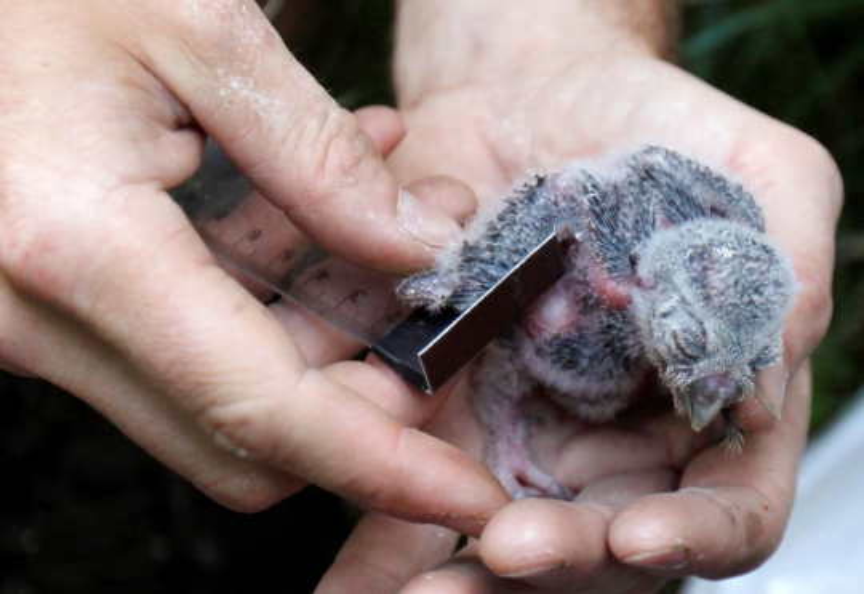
Question: How far into the scene is the surface at (503, 32), counting from the camera? Round it.
Answer: about 15 inches

Question: Is the surface at (514, 449) farther from the camera than the surface at (412, 466), or is it the other way around?
Answer: the surface at (514, 449)

Question: how far is it the surface at (21, 204) to the owl chick near (620, 298)
Round it.
Answer: about 5 inches

Question: What depth would a depth sensor at the camera report for the owl chick? Round it.
Answer: about 12 inches

